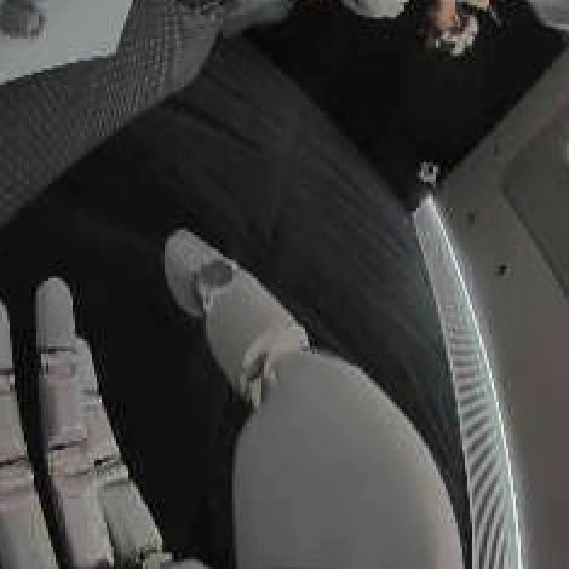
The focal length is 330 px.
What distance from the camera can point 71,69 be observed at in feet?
0.733

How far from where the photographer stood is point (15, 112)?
17.7 centimetres

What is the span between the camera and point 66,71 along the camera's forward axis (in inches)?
8.54

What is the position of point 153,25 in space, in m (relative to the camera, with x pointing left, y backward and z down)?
(0.132, -0.338, -0.256)

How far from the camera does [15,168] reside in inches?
8.28

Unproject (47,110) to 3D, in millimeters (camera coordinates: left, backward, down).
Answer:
(185, -219, -132)

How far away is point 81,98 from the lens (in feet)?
0.874

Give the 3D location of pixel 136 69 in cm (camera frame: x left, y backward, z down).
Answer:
(16.5, -36.2, -22.7)

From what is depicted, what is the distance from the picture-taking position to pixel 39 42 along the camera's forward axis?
16.3 centimetres

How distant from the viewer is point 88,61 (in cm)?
24.4

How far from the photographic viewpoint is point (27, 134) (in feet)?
0.676

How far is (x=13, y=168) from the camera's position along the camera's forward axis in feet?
0.676
